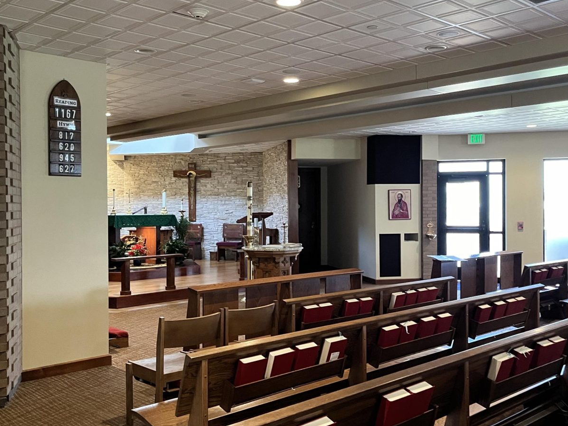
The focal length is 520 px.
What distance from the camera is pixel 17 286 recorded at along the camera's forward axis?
417 centimetres

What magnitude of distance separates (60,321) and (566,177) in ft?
28.4

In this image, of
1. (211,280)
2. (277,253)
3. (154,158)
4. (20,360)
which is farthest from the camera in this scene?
(154,158)

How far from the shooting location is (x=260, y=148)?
37.3ft

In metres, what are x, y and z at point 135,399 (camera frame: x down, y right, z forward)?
(1.42, -1.12, 3.95)

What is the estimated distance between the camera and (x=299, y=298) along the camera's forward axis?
3.70 meters

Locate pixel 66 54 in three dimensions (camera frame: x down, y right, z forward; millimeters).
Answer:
(-1394, -1913, 4568)

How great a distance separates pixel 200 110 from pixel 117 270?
3614mm

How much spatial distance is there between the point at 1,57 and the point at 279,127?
214 inches

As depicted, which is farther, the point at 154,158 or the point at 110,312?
the point at 154,158

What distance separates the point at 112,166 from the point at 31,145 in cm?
915

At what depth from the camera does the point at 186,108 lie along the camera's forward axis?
24.4 ft

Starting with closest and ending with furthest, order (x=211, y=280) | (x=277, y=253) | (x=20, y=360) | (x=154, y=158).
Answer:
(x=20, y=360) < (x=277, y=253) < (x=211, y=280) < (x=154, y=158)

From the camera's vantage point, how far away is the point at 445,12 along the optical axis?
145 inches

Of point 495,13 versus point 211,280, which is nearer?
point 495,13

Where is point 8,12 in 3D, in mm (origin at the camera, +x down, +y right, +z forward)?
(-1401, -1927, 3633)

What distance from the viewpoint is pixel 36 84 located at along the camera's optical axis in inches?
174

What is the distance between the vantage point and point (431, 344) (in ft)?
11.2

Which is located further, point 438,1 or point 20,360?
point 20,360

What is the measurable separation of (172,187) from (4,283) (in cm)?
955

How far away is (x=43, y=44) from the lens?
4.29 meters

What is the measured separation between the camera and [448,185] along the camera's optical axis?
9988mm

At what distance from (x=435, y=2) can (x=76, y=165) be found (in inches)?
128
